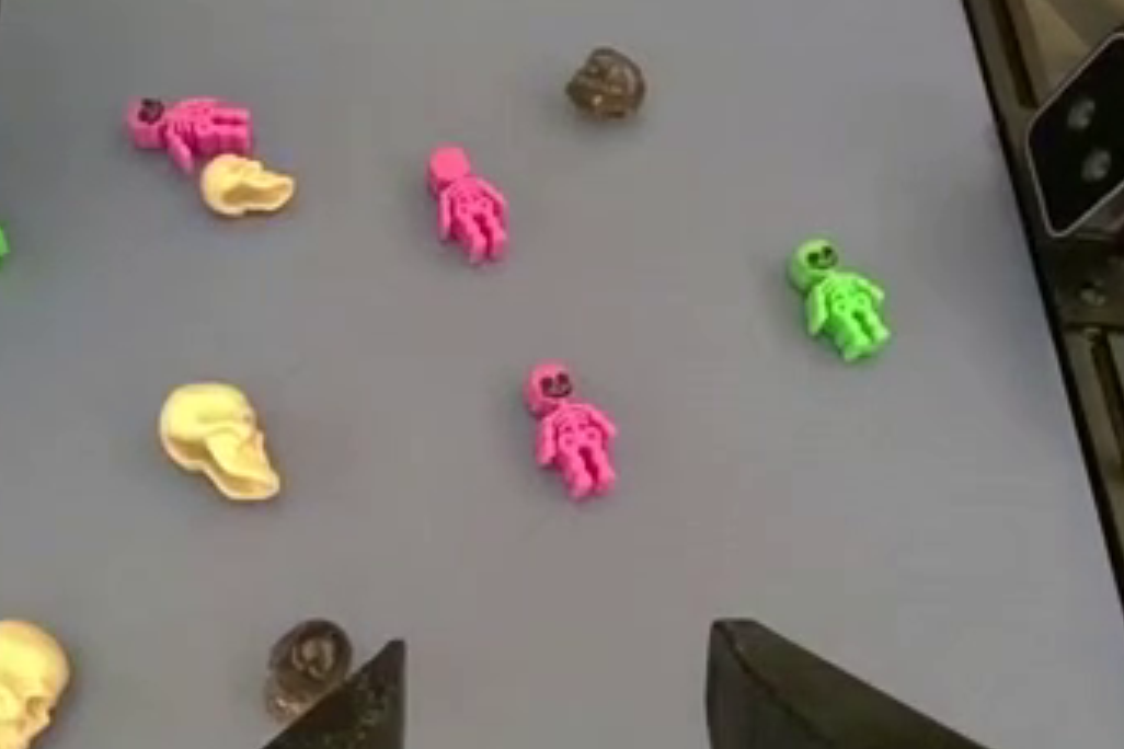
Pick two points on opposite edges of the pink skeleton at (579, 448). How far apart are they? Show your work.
True size: about 3.3 cm
Endpoints: (526, 383), (609, 485)
Size in pixels = sqrt((609 - 526)^2 + (485 - 383)^2) = 132 px
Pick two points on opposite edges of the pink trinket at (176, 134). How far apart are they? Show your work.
True size: about 3.3 cm
Endpoints: (133, 137), (252, 131)
Size in pixels = sqrt((252 - 133)^2 + (137 - 131)^2) = 119 px
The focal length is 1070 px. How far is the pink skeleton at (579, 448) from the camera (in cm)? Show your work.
Depth = focal length * true size / size in pixels = 1070 * 3.3 / 132 = 26.8 cm
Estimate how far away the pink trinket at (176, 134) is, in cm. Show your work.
Depth = focal length * true size / size in pixels = 1070 * 3.3 / 119 = 29.7 cm
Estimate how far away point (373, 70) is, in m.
0.322
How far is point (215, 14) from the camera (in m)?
0.328
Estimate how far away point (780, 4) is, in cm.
34.5
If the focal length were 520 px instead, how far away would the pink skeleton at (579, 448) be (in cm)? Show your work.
Depth = focal length * true size / size in pixels = 520 * 3.3 / 132 = 13.0 cm
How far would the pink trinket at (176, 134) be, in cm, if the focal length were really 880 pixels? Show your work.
Depth = focal length * true size / size in pixels = 880 * 3.3 / 119 = 24.4 cm
